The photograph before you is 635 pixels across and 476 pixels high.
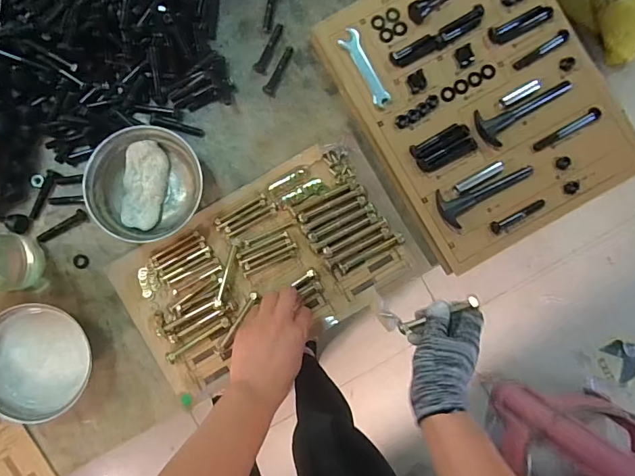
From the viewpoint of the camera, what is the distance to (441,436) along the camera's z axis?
1.467 feet

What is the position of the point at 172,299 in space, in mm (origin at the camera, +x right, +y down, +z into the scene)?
(-199, 84, 576)

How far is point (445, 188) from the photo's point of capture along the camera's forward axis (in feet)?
1.946

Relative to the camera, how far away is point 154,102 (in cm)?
59.3

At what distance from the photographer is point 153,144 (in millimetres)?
563

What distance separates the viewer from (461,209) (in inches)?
23.45

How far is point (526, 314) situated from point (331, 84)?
1149 millimetres

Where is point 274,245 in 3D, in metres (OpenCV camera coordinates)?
(-0.061, 0.010, 0.592)

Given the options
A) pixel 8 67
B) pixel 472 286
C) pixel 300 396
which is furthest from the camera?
pixel 472 286

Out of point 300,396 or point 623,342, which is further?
point 623,342

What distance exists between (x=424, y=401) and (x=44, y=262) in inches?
20.36

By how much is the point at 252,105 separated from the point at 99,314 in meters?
0.361

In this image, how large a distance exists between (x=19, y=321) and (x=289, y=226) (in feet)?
1.243

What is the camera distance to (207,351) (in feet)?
1.903

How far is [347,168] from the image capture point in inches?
23.91

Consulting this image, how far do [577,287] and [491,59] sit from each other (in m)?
1.113

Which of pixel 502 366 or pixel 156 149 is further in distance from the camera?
pixel 502 366

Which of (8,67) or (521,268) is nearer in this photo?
(8,67)

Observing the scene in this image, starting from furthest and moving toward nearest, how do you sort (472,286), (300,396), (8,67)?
(472,286)
(300,396)
(8,67)

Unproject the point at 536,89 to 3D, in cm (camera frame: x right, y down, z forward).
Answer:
(29.1, -19.9, 60.9)

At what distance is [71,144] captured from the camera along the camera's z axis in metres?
0.575

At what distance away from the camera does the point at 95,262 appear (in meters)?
0.576

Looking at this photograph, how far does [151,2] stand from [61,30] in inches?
4.81
